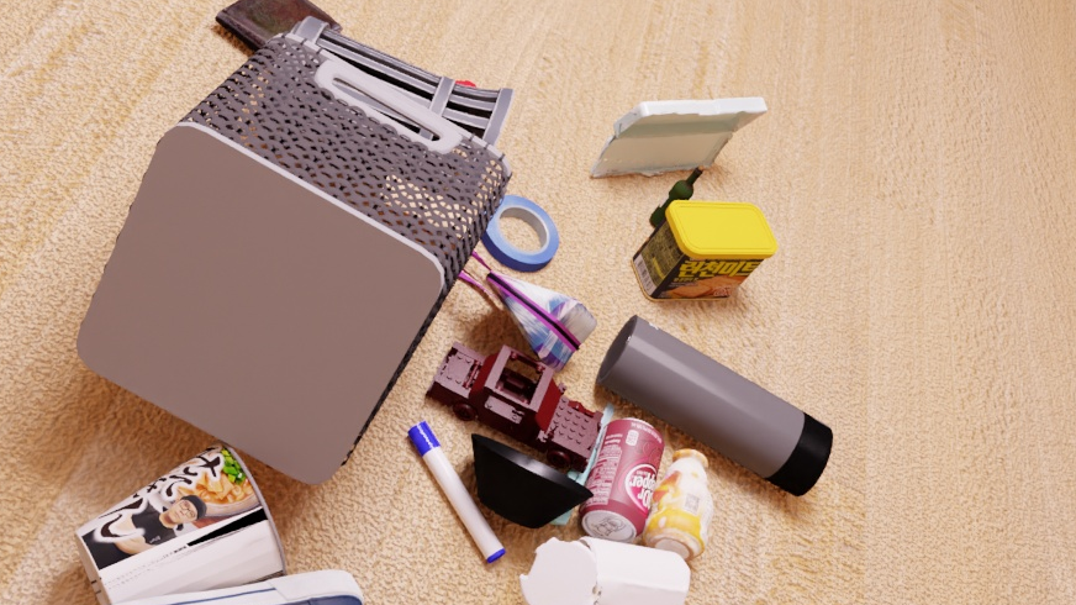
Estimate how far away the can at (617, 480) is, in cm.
108.4
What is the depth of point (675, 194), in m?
1.312
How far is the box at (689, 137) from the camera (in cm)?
136.4
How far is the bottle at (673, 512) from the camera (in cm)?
109.6
